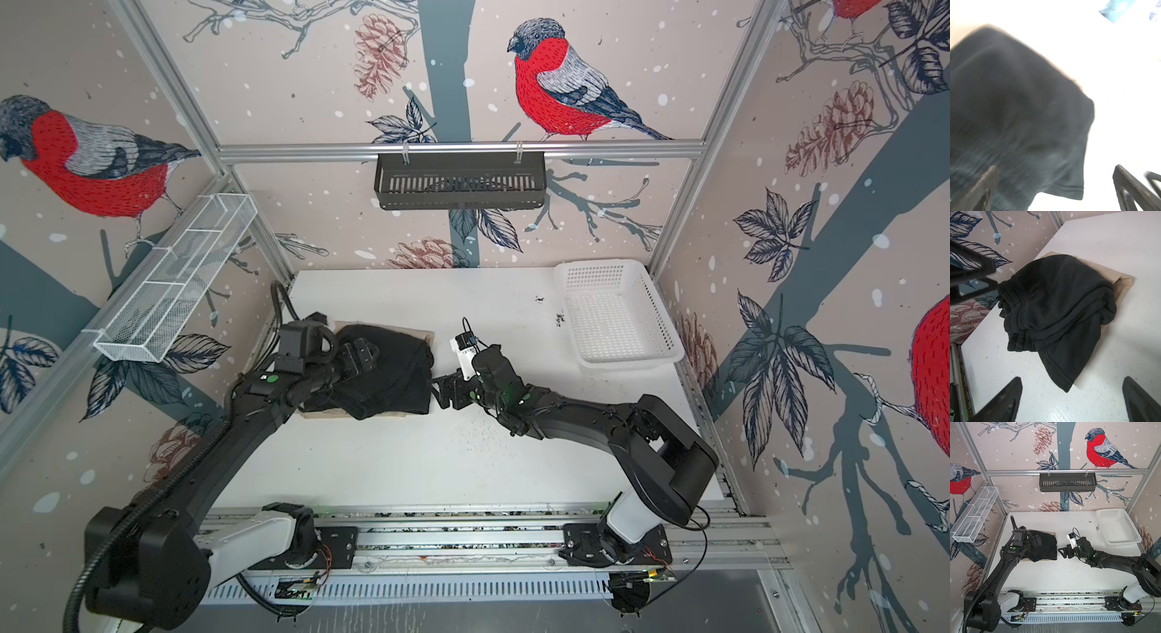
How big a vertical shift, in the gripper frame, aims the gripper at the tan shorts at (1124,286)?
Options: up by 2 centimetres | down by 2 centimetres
up by 2 centimetres
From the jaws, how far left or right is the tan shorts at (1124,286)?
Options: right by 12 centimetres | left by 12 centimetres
right by 12 centimetres
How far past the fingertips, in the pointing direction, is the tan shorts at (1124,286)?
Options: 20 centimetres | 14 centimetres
20 centimetres
